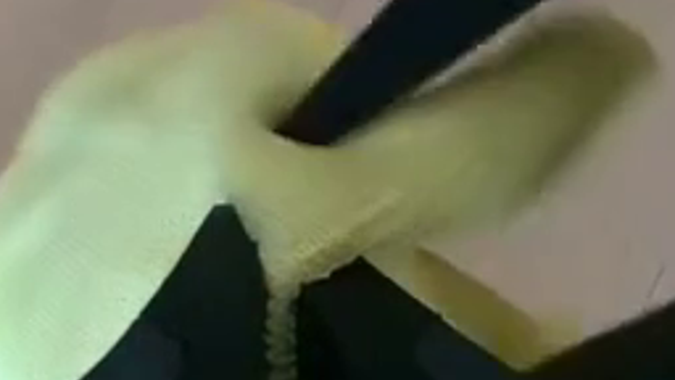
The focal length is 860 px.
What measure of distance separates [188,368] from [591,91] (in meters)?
0.080

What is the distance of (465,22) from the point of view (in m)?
0.105

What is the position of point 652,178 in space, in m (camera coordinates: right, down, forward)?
(0.126, -0.006, 0.385)

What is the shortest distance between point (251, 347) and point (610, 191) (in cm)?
32.7

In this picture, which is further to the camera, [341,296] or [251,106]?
[251,106]

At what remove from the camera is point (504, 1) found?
0.103m

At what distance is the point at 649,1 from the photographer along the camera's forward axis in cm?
40.1

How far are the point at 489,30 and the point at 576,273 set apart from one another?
28.2 cm

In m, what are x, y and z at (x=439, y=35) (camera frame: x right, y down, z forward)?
(0.012, -0.019, 0.106)

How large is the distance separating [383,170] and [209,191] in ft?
0.071

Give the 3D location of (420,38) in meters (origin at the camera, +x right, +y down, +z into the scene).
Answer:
(0.010, -0.018, 0.106)

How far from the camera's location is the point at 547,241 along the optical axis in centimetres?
37.2

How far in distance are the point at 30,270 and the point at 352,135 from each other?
0.052m

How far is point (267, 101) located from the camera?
0.114 metres

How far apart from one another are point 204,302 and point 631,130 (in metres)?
0.337

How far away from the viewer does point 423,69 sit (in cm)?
10.7

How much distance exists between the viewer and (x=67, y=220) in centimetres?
12.1

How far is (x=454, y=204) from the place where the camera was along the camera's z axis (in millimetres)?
112

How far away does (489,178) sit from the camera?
11.6cm

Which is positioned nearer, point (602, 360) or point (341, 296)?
point (341, 296)
